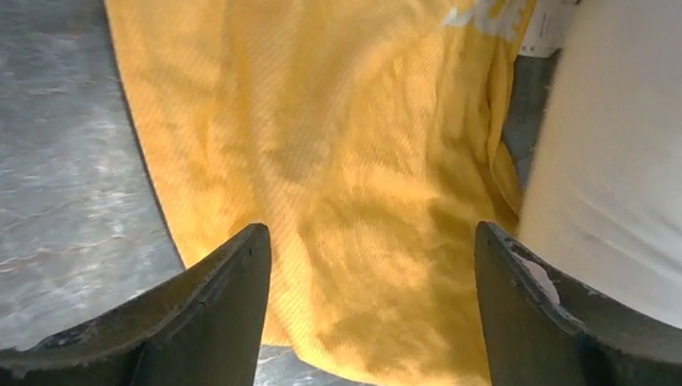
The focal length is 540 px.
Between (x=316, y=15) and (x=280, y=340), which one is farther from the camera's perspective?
(x=280, y=340)

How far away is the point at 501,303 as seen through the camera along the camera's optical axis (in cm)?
11.2

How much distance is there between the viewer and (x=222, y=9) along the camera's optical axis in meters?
0.197

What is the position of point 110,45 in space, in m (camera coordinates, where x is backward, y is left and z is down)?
(-0.183, 0.077, -0.050)

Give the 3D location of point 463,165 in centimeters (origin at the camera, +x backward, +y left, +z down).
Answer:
(-27.8, -6.5, -1.4)

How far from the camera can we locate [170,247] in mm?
226

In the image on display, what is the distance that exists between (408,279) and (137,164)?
147 millimetres

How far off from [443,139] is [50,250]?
176 millimetres

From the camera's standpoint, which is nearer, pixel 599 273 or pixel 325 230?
pixel 599 273

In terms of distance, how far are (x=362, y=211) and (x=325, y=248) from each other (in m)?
0.025

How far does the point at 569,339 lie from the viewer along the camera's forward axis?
0.073 m

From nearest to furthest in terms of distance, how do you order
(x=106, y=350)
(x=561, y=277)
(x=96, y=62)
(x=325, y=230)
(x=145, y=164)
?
1. (x=106, y=350)
2. (x=561, y=277)
3. (x=96, y=62)
4. (x=145, y=164)
5. (x=325, y=230)

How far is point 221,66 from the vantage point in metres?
0.205

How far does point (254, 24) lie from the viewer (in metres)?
0.204

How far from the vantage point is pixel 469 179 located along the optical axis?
28.1cm

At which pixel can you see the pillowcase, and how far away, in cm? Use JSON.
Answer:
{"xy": [340, 176], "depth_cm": 24.7}

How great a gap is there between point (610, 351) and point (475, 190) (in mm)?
227

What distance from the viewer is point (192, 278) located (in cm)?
10.3
